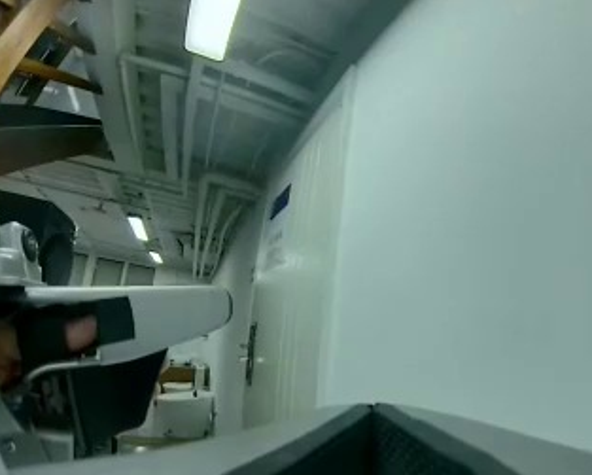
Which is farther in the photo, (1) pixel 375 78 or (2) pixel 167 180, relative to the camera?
(2) pixel 167 180

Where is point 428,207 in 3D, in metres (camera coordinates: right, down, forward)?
(0.228, -0.057, 0.462)

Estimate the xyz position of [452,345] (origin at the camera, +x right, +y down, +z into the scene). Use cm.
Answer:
(21.9, 15.5, 34.6)

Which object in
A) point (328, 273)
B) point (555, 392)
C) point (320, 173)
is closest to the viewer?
point (555, 392)

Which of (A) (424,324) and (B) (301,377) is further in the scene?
(B) (301,377)

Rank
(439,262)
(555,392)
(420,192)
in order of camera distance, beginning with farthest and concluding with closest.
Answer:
(420,192) → (439,262) → (555,392)

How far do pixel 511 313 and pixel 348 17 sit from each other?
4.609 ft

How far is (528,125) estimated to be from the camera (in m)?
0.30

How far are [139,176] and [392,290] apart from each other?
8.347ft

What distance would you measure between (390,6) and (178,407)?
11.081ft

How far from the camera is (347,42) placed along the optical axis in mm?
1160

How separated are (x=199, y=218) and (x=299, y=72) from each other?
5.538 ft

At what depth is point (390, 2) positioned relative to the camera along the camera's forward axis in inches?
33.37

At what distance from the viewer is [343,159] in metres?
0.85

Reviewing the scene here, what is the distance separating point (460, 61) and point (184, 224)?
3.29 metres

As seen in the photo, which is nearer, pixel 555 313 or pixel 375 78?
pixel 555 313

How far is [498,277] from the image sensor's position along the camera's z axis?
0.30 metres

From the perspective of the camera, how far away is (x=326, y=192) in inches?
36.30

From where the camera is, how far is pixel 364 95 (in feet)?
2.76

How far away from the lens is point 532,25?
0.998 feet

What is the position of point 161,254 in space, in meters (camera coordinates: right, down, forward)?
(-1.952, 0.221, 4.177)

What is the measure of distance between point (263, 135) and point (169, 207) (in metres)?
1.62

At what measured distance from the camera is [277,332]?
1070mm
